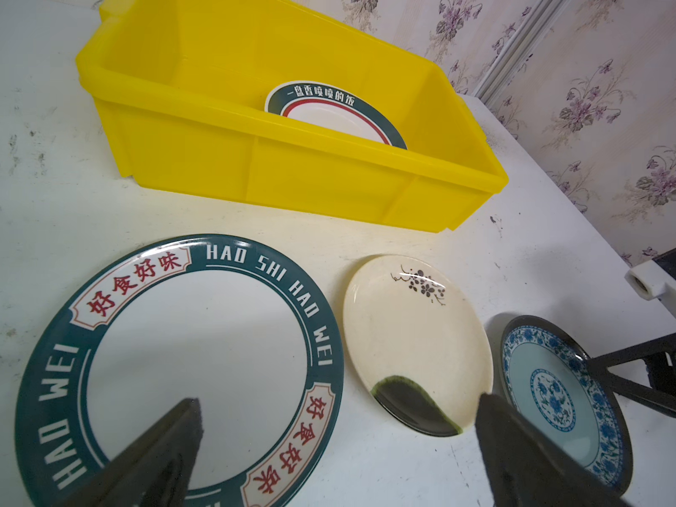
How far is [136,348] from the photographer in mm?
184

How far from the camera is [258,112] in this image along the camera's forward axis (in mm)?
206

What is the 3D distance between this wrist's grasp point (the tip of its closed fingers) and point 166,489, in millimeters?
52

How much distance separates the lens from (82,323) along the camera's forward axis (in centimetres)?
17.5

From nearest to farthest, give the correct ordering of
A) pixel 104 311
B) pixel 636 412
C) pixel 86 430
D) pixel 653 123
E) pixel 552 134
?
pixel 86 430 < pixel 104 311 < pixel 636 412 < pixel 653 123 < pixel 552 134

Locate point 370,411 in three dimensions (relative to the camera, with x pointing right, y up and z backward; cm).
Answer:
(2.5, -11.3, -22.0)

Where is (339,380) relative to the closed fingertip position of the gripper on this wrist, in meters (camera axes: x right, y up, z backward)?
(0.001, -0.036, -0.113)

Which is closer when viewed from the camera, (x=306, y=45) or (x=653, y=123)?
(x=306, y=45)

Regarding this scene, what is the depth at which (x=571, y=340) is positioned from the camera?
0.323m

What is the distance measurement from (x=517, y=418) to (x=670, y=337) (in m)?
0.292

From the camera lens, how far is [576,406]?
29.3cm

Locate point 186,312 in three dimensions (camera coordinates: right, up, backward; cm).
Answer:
(-10.9, -3.9, -20.7)

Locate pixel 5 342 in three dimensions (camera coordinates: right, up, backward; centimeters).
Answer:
(-19.3, -4.8, -16.9)

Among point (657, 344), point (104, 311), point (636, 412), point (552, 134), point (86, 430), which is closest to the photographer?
point (86, 430)

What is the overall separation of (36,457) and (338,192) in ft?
0.817

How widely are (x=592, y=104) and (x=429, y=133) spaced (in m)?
0.477

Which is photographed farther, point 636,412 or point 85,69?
point 636,412

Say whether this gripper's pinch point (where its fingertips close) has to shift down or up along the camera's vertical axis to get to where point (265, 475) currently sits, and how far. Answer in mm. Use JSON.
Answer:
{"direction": "down", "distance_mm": 72}

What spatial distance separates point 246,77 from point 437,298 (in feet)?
1.204

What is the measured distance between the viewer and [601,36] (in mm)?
575

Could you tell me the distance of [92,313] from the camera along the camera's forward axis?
180mm

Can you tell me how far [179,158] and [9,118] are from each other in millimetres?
155

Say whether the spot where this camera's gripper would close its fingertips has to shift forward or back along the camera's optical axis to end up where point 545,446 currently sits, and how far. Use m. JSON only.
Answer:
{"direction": "back", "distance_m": 0.026}

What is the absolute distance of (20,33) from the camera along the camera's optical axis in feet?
0.977

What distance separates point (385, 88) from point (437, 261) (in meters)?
0.265

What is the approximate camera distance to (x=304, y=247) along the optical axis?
28.0 cm
